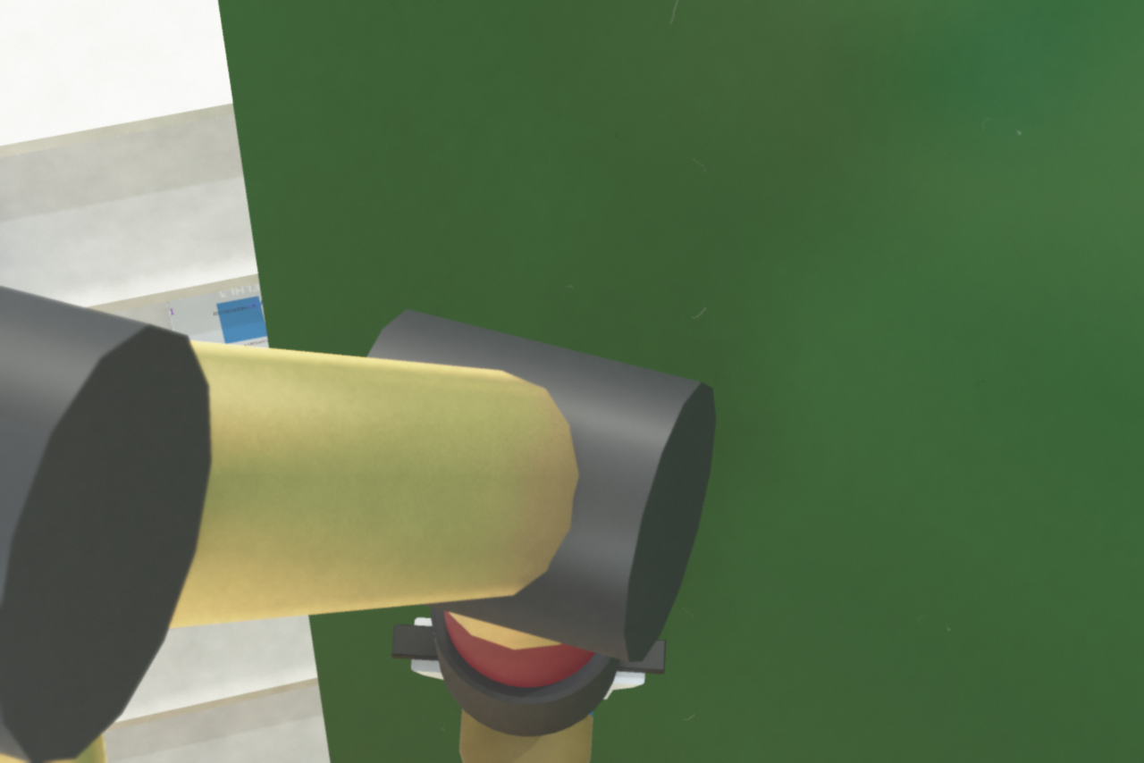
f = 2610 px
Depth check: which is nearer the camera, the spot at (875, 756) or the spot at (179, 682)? the spot at (875, 756)
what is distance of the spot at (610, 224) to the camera 1.08 m
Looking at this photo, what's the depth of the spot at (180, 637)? 2.05 m
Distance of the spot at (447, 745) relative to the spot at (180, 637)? 0.64 m
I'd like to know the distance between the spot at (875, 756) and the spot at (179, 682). 0.92 m
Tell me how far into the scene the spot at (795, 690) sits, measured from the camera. 1.22 m
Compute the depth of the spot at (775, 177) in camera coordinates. 1.00 m
